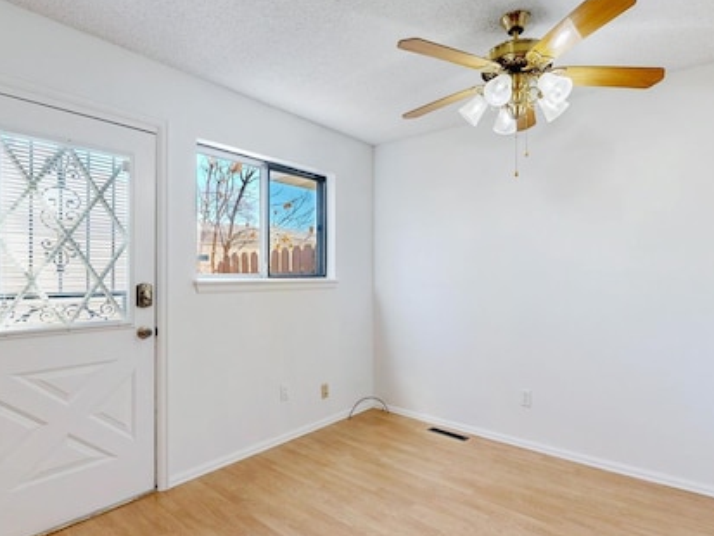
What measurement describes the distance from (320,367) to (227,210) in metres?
1.42

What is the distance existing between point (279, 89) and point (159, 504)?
252cm

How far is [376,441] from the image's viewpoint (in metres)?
3.13

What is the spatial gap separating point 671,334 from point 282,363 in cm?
254

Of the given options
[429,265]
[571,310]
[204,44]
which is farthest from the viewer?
[429,265]

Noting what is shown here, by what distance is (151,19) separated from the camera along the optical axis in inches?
82.1

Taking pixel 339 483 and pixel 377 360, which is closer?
pixel 339 483

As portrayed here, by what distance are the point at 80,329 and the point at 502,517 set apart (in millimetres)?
2322

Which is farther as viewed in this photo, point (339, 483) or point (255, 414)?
point (255, 414)

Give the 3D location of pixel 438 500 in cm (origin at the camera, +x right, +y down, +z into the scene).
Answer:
(45, 127, 230)

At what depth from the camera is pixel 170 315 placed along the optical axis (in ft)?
8.35

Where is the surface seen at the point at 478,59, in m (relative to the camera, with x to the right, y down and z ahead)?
(0.51, -0.86, 1.76)

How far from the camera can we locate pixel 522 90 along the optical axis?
1911 mm

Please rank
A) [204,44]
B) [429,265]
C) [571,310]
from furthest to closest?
1. [429,265]
2. [571,310]
3. [204,44]

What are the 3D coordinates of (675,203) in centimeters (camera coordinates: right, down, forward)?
(186, -38, 239)

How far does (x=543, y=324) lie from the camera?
2.91m

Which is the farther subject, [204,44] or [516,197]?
[516,197]

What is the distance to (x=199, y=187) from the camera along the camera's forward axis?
2.88m

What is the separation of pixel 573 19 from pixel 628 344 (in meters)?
1.98

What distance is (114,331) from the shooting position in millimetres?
2336

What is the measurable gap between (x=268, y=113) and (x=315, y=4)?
1232 mm

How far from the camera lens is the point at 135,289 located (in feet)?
7.88

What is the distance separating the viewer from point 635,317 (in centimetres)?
253
